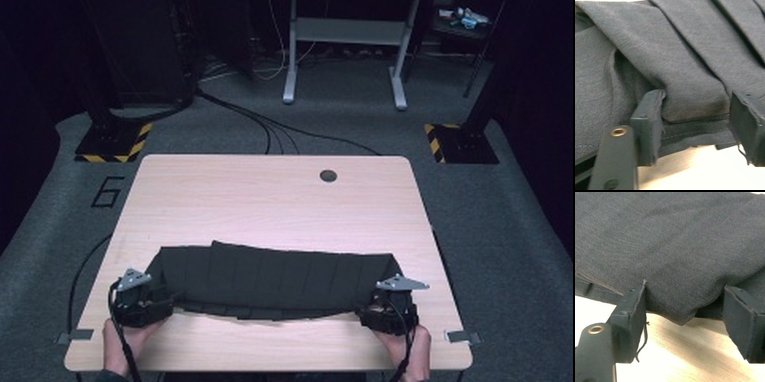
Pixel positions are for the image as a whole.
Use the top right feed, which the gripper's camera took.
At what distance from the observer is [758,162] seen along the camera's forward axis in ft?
0.257

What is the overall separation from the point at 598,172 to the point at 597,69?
0.352ft

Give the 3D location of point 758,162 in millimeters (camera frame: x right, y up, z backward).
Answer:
(43, -32, -79)

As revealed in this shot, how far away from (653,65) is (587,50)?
72 mm

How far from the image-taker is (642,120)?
7.6 cm

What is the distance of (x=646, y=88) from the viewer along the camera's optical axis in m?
0.135

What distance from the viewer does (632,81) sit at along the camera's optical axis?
140 mm

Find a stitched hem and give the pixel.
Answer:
(696, 131)

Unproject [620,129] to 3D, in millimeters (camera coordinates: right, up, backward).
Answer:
(-20, -14, -73)

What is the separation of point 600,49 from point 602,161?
0.123 m

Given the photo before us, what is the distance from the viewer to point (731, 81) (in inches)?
5.38

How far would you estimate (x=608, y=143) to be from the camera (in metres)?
0.065

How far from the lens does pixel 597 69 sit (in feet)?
0.474

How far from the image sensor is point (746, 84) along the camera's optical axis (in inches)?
5.52
